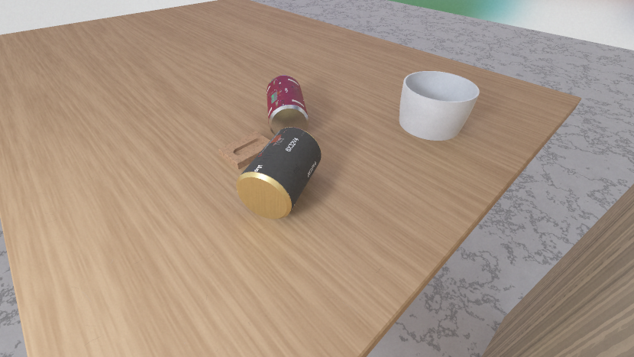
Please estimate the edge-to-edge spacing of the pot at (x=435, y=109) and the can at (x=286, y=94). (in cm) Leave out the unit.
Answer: 16.7
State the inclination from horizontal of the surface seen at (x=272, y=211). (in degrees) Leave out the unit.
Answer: 90
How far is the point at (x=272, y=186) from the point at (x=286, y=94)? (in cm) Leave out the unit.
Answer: 21.9
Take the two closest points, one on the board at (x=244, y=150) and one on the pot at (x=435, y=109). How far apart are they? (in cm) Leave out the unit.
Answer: 23.0
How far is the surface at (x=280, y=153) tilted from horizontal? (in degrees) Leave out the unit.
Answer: 7
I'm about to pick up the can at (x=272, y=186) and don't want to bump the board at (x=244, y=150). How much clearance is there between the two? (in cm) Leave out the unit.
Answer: 3.3
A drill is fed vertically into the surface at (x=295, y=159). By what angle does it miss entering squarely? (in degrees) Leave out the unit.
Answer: 38
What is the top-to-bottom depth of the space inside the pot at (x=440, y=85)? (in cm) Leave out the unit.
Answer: 7.3
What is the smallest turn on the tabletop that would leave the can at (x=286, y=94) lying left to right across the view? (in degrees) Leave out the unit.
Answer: 81
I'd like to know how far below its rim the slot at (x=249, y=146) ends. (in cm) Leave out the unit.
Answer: 0.6
